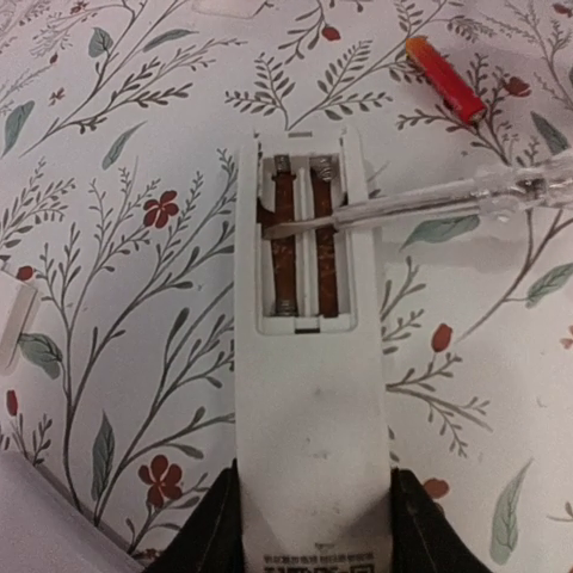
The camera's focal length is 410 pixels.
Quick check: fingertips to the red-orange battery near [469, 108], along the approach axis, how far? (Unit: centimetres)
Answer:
7.8 cm ahead.
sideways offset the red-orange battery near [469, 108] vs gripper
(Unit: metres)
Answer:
0.053 m right, more or less.
